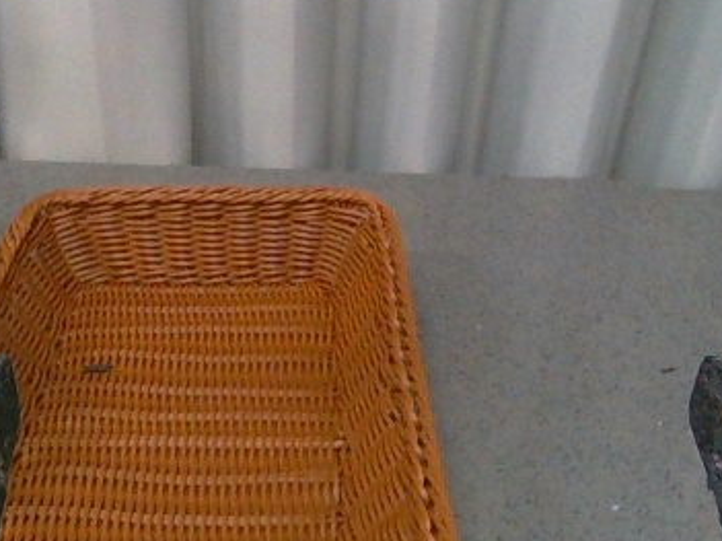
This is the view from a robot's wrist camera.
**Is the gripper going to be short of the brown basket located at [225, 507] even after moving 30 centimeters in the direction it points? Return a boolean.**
False

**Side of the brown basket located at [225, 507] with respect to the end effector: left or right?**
left

